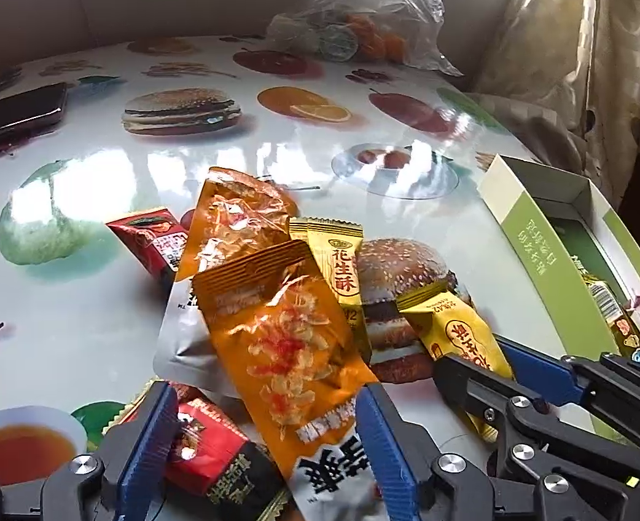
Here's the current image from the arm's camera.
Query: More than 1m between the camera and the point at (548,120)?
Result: No
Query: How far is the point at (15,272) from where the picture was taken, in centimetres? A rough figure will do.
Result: 14cm
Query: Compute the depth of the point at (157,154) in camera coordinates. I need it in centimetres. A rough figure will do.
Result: 22cm
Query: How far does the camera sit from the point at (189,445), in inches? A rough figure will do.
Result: 4in
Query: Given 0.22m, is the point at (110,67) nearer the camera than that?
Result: No
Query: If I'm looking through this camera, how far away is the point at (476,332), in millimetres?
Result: 158mm
